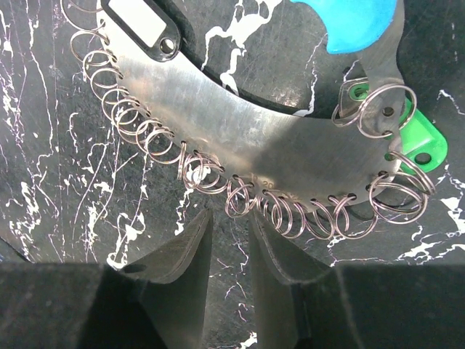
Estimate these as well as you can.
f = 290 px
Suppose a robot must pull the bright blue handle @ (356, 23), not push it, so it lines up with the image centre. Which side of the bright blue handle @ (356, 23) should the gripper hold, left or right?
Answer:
left
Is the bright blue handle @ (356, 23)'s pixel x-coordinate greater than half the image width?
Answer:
yes
